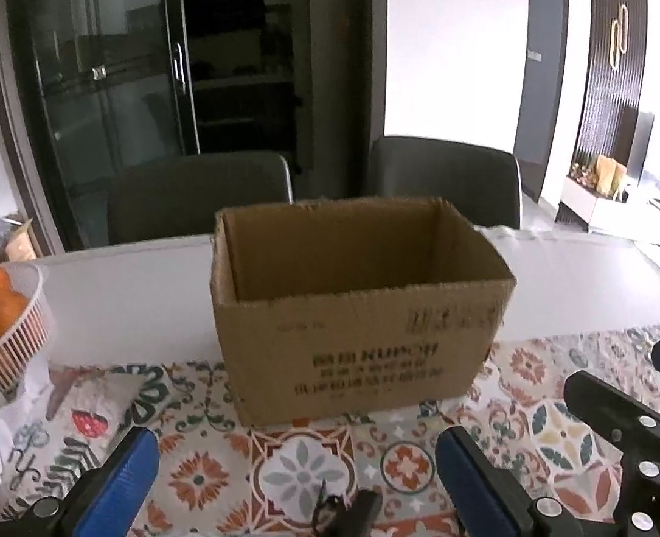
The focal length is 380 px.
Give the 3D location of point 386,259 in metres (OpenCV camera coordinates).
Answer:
(0.064, -0.011, 0.421)

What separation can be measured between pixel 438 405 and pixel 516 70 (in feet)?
4.947

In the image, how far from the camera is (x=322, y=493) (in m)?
0.265

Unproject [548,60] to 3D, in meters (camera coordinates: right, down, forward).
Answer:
(2.014, -1.991, 2.625)

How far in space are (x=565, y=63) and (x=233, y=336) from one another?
3.171 m

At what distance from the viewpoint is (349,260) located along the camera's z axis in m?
0.412

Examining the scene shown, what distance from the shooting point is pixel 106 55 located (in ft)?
3.709

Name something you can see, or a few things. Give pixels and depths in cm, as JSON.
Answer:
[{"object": "open cardboard box", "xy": [362, 329], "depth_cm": 27.3}]

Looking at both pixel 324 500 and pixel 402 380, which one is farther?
pixel 402 380

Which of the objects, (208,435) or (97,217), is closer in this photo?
(208,435)

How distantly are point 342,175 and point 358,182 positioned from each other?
81 millimetres

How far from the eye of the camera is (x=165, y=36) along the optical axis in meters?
1.144

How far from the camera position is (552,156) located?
8.491ft

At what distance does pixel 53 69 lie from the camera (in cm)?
109.2

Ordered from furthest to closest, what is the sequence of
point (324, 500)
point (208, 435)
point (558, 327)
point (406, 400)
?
point (558, 327), point (406, 400), point (208, 435), point (324, 500)

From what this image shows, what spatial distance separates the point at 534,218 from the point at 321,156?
1.886 m

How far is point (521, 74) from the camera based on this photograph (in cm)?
128.3

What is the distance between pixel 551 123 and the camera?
8.340ft
